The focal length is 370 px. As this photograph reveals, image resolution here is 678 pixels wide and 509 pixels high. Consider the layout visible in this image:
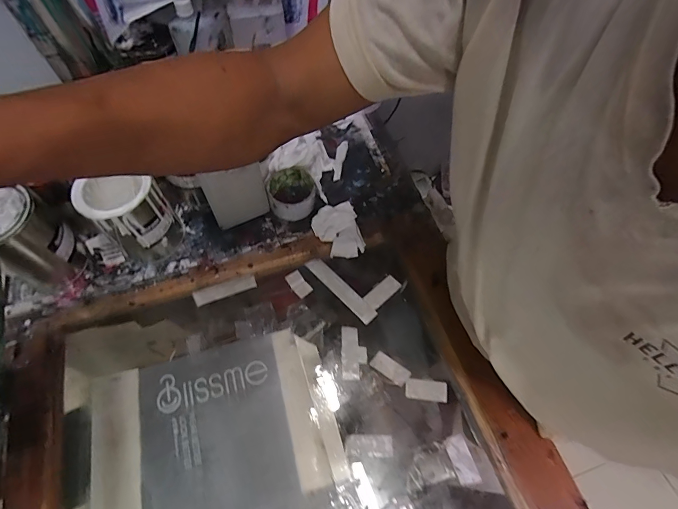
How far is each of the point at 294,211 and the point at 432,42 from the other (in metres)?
0.411

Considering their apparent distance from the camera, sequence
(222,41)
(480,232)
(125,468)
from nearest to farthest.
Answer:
(480,232) → (125,468) → (222,41)

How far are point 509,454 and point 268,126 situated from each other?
1.665ft

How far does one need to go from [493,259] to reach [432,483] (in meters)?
0.320

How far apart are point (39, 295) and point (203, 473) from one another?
0.412 m

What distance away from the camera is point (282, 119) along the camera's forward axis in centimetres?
30.7

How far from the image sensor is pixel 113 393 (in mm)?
517

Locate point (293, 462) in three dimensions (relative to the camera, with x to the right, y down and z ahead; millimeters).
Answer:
(-62, 280, 490)

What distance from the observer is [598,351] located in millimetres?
286

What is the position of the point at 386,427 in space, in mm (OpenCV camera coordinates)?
(64, 241, 514)

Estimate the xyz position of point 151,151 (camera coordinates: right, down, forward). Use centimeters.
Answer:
(-12.6, -6.9, 24.5)

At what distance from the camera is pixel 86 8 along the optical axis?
24.17 inches

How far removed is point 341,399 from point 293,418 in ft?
0.236

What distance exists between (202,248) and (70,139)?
0.465 metres

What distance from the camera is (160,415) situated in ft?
1.666

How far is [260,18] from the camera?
655 millimetres

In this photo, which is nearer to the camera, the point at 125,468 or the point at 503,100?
the point at 503,100

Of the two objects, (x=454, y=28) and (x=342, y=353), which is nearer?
(x=454, y=28)

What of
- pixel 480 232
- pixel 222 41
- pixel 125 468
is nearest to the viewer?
pixel 480 232

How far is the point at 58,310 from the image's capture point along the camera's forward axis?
1.914 ft

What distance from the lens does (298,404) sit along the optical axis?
1.715ft

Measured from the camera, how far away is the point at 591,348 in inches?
11.56
